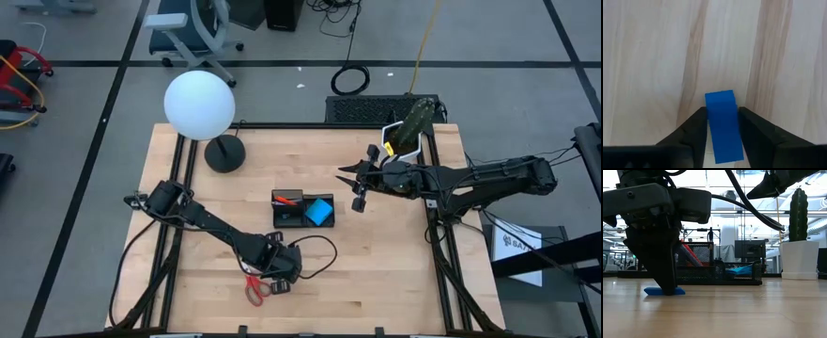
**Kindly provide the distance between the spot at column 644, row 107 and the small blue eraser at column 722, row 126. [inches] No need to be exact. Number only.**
2

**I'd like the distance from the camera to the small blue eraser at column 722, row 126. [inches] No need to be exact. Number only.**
4

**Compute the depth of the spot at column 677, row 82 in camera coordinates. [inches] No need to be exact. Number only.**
4

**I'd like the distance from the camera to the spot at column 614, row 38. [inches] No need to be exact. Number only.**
4

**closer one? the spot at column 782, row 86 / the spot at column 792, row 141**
spot at column 792, row 141

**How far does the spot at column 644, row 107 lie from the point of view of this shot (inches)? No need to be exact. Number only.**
4

